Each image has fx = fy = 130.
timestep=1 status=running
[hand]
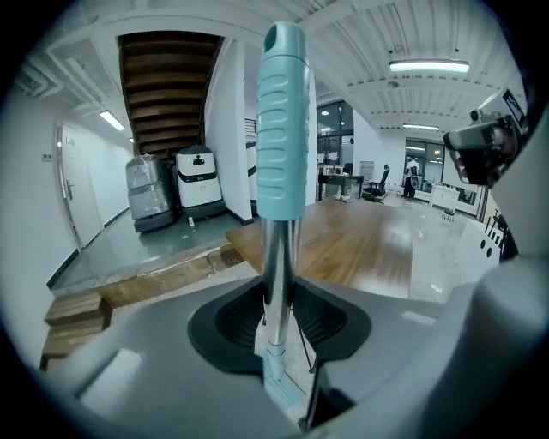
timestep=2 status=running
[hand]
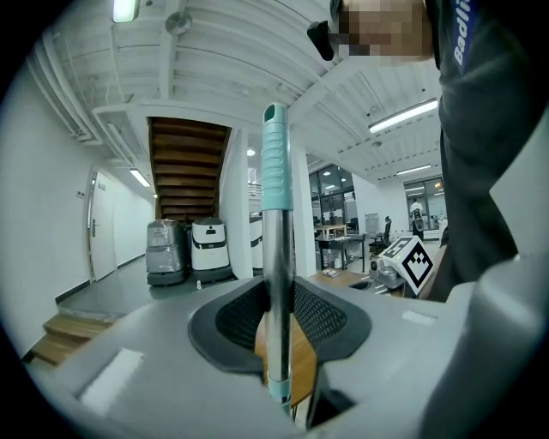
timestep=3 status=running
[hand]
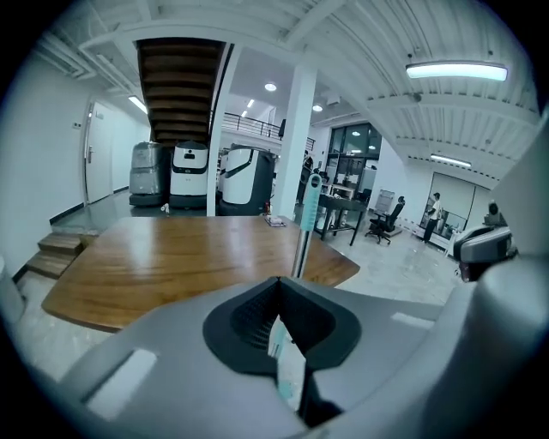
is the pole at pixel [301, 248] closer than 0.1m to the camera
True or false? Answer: False
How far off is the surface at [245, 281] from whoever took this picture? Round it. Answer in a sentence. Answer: Relative to the camera, the surface at [245, 281] sits at a depth of 0.31m.
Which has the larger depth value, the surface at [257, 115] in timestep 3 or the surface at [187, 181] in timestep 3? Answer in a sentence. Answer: Checking the surface at [257, 115] in timestep 3 against the surface at [187, 181] in timestep 3, the farther from the camera turns out to be the surface at [257, 115] in timestep 3.
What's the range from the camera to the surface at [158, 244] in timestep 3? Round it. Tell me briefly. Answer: The surface at [158, 244] in timestep 3 sits 0.36m from the camera.
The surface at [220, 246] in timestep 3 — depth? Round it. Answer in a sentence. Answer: The scene depth at the surface at [220, 246] in timestep 3 is 0.44m.
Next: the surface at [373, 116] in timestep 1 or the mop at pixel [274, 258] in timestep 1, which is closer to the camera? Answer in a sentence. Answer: Measured from the camera, the closer of the surface at [373, 116] in timestep 1 and the mop at pixel [274, 258] in timestep 1 is the mop at pixel [274, 258] in timestep 1.
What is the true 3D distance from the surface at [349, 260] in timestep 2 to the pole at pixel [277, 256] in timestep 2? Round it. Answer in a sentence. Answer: The surface at [349, 260] in timestep 2 and the pole at pixel [277, 256] in timestep 2 are 2.80m apart.
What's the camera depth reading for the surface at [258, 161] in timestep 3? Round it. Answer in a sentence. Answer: The surface at [258, 161] in timestep 3 has a depth from the camera of 1.69m.
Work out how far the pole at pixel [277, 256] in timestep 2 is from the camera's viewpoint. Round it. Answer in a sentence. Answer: Relative to the camera, the pole at pixel [277, 256] in timestep 2 sits at a depth of 0.09m.
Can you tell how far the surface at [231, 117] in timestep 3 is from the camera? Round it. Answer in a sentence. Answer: The camera is separated from the surface at [231, 117] in timestep 3 by 5.46m.
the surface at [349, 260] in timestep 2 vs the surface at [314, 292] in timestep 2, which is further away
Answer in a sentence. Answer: Comparing how far the surface at [349, 260] in timestep 2 and the surface at [314, 292] in timestep 2 are from the camera, the farther is the surface at [349, 260] in timestep 2.
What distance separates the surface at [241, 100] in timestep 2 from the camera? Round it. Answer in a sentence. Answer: Measured from the camera, the surface at [241, 100] in timestep 2 is 1.40m away.
